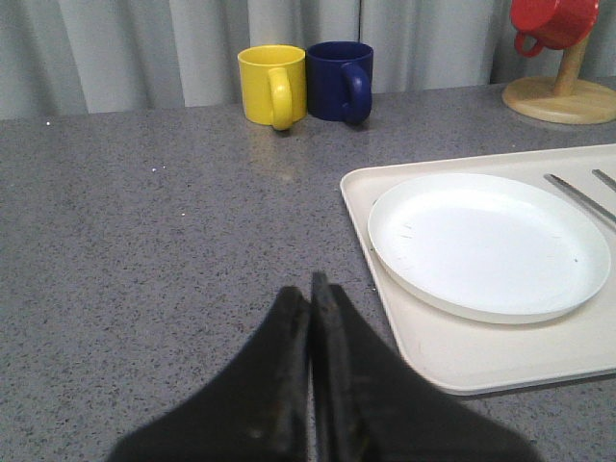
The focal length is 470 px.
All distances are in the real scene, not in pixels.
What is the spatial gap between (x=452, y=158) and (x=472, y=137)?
0.213 ft

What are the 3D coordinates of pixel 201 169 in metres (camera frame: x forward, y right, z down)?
(0.531, -0.120, -0.045)

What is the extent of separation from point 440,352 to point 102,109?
0.577m

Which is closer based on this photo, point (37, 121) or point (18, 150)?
point (18, 150)

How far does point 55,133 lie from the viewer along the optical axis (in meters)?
0.625

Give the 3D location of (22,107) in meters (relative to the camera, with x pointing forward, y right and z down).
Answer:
(0.666, -0.401, -0.143)

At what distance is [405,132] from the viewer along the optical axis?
23.35 inches

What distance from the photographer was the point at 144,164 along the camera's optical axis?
1.791 ft

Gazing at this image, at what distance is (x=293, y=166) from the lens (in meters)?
0.530

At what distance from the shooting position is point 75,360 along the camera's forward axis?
32.1cm

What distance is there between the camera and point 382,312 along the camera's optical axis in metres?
0.346

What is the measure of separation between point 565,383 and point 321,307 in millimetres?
258

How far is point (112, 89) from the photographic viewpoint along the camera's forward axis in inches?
26.23

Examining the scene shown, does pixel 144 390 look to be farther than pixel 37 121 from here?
No

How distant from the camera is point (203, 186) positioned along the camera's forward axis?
0.501 meters

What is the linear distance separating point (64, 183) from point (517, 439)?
544 millimetres

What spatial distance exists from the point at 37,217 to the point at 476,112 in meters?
0.537

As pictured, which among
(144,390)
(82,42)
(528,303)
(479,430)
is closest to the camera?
(479,430)

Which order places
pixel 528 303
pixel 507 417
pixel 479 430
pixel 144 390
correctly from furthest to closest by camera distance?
pixel 528 303 → pixel 144 390 → pixel 507 417 → pixel 479 430

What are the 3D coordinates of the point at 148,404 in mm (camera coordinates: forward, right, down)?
(292, -98, 120)

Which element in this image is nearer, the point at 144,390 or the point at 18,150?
the point at 144,390

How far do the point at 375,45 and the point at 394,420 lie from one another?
66.7cm

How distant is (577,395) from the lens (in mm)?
287
